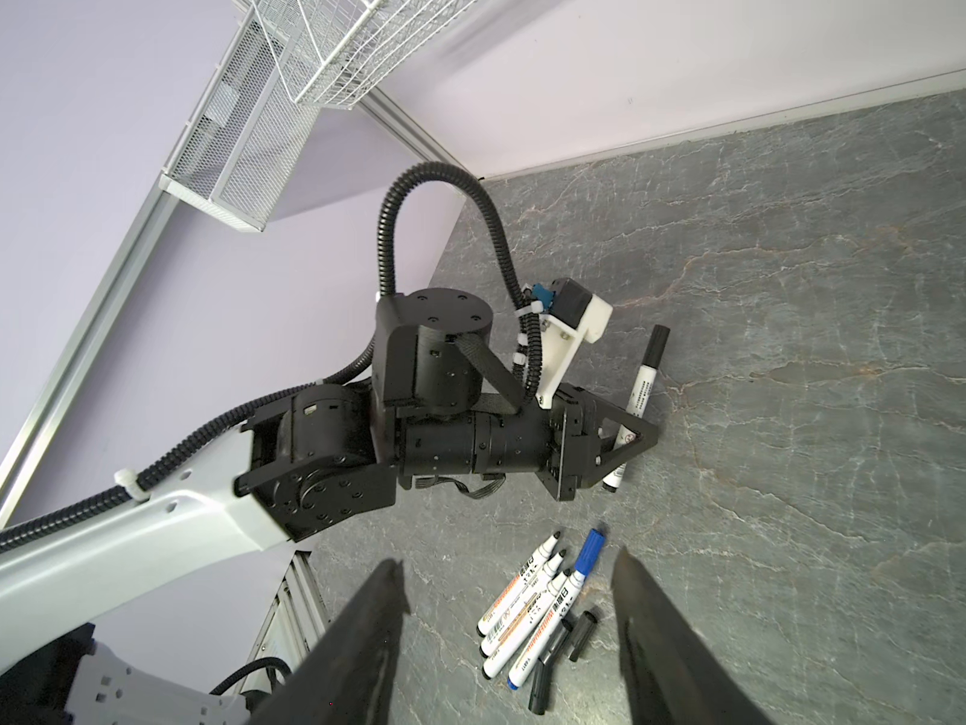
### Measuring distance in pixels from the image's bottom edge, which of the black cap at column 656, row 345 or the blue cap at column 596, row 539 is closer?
The blue cap

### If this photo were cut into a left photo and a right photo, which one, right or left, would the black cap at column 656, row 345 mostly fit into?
Right

